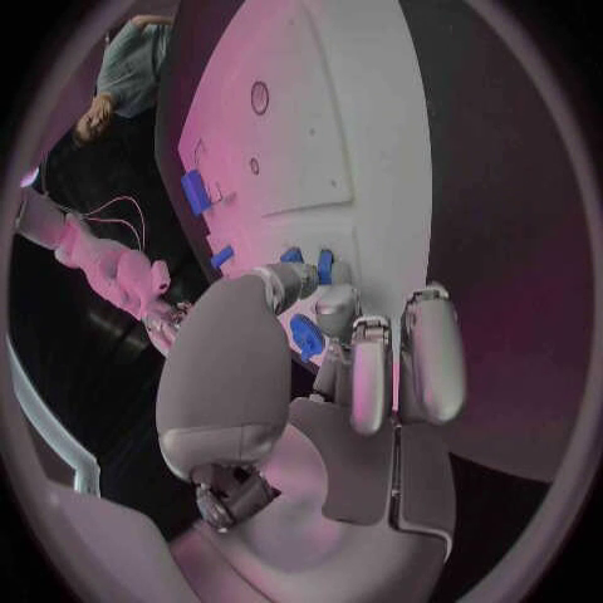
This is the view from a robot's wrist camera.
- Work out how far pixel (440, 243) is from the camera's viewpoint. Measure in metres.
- ~0.084 m.
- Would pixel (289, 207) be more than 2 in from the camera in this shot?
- Yep.
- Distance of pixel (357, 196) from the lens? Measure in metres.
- ~0.105 m.
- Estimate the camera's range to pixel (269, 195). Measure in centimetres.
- ~14.6 cm.
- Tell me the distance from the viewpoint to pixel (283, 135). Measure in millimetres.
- ~104 mm.
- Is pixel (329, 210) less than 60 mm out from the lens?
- Nope.
